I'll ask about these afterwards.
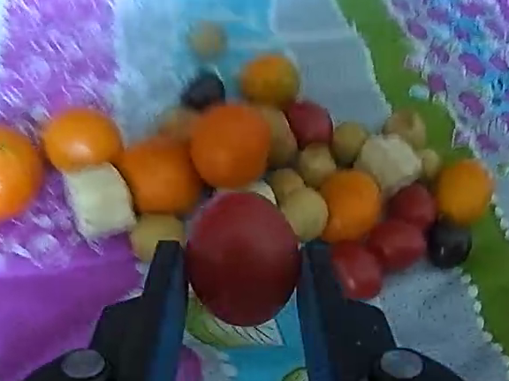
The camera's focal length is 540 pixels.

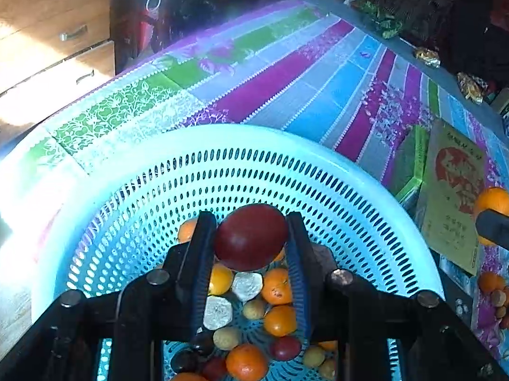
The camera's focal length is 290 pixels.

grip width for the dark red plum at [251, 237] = 1.0 inches
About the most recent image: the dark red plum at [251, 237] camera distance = 4.2 inches
